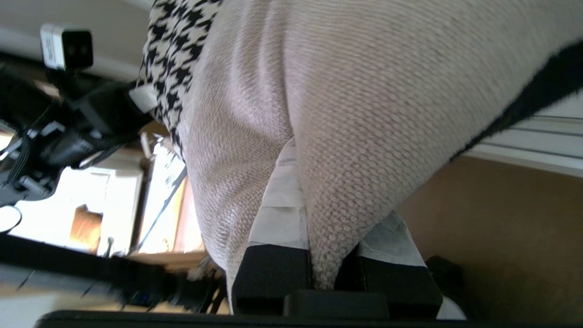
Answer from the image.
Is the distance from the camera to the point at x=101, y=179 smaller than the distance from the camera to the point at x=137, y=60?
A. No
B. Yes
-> A
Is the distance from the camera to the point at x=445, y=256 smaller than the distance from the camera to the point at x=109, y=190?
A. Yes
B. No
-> A
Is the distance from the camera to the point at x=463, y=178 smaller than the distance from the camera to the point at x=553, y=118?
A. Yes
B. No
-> B
